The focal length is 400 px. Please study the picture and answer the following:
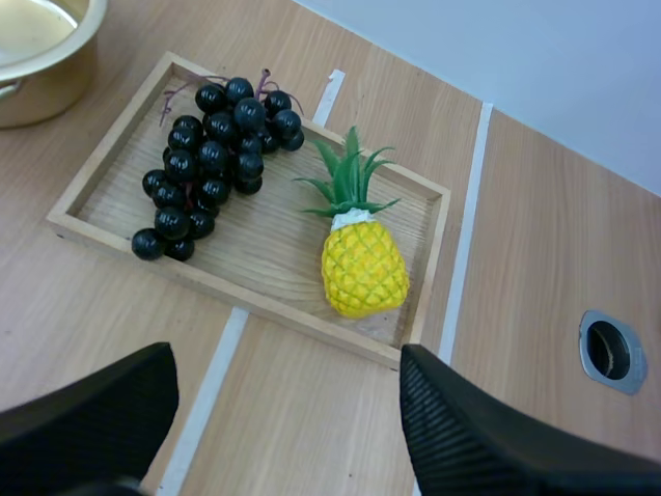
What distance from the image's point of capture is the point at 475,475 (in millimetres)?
66

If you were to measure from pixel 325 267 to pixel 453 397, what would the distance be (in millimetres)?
200

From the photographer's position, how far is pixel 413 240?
346 mm

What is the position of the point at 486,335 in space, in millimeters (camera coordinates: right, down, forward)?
(135, 76, 346)

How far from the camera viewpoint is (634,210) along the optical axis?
18.25 inches

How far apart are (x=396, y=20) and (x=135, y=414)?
0.415m

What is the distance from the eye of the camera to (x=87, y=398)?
77 mm

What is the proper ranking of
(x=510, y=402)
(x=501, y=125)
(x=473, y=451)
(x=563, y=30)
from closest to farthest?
(x=473, y=451), (x=510, y=402), (x=563, y=30), (x=501, y=125)

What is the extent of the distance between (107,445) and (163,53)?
344mm

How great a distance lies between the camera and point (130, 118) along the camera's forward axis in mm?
288

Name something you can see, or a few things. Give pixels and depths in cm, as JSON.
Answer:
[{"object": "toy-like pineapple", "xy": [362, 269], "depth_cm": 26.0}, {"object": "wooden tray", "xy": [269, 248], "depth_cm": 30.4}]

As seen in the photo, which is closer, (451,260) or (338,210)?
(338,210)

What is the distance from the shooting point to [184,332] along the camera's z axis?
273 mm

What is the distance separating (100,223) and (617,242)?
0.502 metres

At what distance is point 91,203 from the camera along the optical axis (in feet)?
0.900

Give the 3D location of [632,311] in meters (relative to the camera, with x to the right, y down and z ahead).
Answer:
(0.315, 0.067, 0.410)

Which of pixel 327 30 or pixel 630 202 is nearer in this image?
pixel 327 30

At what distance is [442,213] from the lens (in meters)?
0.345
